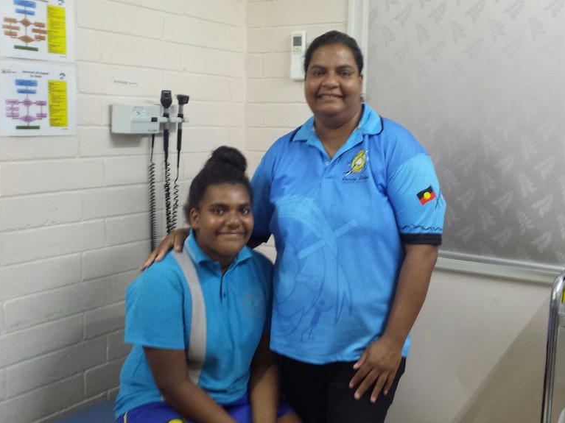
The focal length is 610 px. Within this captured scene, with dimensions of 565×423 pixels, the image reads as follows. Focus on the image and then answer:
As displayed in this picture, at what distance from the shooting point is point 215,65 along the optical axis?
260 centimetres

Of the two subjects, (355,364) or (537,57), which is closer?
(355,364)

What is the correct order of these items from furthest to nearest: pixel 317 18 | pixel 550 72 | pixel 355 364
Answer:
pixel 317 18 → pixel 550 72 → pixel 355 364

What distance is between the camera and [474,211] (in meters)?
2.24

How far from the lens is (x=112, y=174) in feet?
7.25

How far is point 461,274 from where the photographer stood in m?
2.27

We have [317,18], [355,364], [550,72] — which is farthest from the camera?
[317,18]

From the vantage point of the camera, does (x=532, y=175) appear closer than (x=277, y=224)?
No

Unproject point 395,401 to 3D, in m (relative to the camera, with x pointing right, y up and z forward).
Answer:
(0.46, -0.77, 2.47)

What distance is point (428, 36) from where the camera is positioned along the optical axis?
7.39 feet

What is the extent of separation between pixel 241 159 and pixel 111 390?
44.0 inches

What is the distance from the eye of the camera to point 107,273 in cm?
224

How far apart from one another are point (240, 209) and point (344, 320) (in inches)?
15.9

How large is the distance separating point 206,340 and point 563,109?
1.39 m

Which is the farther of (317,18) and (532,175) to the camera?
(317,18)

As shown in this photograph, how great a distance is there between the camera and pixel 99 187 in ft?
7.13

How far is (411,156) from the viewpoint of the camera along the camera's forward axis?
1572 millimetres

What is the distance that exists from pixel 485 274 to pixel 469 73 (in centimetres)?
72

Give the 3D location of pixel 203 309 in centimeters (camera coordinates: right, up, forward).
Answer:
(-21, -26, 162)

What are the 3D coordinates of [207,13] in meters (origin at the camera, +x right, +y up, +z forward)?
(-0.31, 0.82, 2.54)

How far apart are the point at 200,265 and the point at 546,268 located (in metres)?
1.23

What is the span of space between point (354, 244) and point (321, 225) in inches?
4.0

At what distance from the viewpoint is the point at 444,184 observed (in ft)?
7.50
